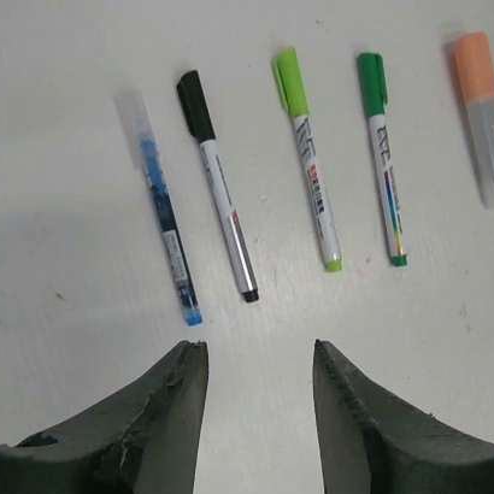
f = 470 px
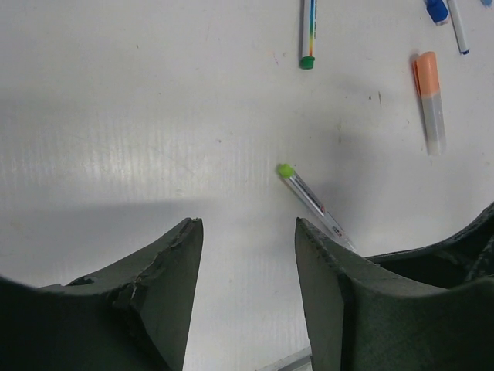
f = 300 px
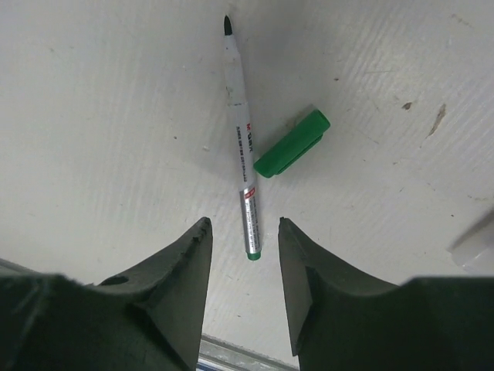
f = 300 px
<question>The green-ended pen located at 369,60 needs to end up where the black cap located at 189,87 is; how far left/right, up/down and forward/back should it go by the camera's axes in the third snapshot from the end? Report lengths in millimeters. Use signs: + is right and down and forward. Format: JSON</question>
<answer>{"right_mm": -111, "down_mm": 28, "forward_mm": -25}</answer>
